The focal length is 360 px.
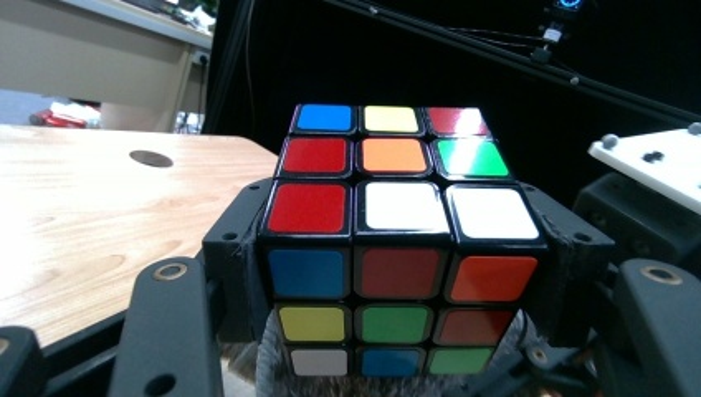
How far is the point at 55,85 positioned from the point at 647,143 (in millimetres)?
1767

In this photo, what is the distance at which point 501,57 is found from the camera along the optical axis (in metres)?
1.052

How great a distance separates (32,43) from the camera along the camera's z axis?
1227 millimetres

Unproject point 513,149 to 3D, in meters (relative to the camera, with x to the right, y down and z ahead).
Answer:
(0.509, -0.153, 1.119)

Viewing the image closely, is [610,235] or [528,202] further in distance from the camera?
[610,235]

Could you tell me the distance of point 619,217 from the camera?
0.144 metres

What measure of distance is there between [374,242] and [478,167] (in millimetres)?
37

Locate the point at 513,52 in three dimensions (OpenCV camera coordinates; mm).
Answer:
(485, -437, 1063)

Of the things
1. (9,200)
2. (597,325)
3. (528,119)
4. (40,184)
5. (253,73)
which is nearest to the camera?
(597,325)

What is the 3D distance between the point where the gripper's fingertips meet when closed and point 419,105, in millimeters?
1189

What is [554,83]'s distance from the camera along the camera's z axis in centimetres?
99.6

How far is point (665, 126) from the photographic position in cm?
91.0

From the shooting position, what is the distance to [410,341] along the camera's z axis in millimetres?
94

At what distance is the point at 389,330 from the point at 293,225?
1.50 inches

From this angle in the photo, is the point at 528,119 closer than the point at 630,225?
No

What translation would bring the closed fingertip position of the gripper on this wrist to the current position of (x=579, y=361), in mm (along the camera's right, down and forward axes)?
(81, 62, 29)

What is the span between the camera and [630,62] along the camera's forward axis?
95.1 cm

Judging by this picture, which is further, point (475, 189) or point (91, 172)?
point (91, 172)

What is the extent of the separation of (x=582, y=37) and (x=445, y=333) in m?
1.197

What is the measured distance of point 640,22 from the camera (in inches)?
36.81

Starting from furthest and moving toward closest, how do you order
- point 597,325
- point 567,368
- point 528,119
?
point 528,119
point 567,368
point 597,325

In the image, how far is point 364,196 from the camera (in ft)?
0.276

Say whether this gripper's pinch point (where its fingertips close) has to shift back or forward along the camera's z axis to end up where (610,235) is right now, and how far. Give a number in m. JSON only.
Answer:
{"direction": "forward", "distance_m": 0.037}

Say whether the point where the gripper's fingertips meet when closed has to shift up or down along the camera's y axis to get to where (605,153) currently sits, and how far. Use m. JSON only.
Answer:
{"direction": "up", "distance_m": 0.021}

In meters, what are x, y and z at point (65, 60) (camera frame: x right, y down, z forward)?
(-1.063, -0.516, 1.328)

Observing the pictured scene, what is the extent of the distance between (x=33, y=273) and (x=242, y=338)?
8.91 inches
